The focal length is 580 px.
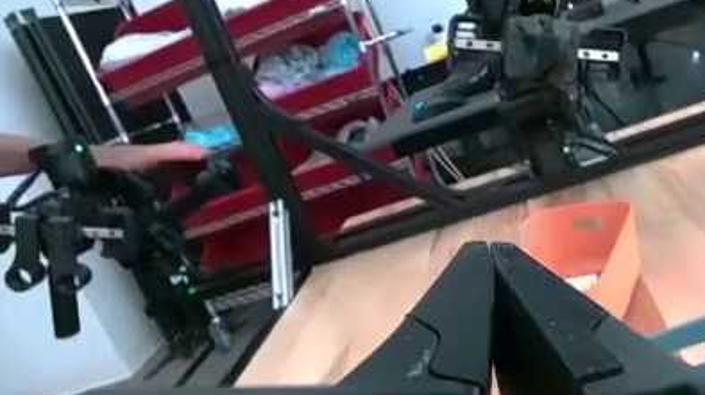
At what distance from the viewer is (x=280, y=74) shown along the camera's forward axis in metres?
2.278

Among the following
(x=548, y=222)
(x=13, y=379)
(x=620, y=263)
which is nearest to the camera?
(x=620, y=263)

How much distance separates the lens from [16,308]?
100.17 inches

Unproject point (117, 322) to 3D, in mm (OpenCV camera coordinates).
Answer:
(-972, 521, 2635)

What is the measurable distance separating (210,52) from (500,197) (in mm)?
417

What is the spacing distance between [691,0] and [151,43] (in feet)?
6.269

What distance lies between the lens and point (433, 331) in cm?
7.0

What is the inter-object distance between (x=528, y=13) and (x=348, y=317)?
1.228 feet

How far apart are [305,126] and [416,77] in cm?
158.3

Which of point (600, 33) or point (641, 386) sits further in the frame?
point (600, 33)

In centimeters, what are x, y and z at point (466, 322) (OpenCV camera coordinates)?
(1.4, 1.6, 7.2)

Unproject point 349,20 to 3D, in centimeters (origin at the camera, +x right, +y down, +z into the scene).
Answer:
(-0.6, -68.5, 224.4)

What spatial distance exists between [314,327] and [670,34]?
90.4cm

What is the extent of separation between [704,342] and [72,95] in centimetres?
255.8

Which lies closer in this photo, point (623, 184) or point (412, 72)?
point (623, 184)

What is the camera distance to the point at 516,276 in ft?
0.284

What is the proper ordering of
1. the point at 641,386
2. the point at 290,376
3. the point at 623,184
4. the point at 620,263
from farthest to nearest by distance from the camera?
the point at 623,184, the point at 290,376, the point at 620,263, the point at 641,386

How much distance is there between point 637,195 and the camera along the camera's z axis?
0.609 metres

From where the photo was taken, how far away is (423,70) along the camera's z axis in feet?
7.516

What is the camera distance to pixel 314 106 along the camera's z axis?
2207mm

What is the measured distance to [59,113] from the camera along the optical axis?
8.181 feet

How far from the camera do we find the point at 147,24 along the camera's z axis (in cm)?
236.9

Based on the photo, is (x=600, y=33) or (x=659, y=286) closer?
(x=659, y=286)
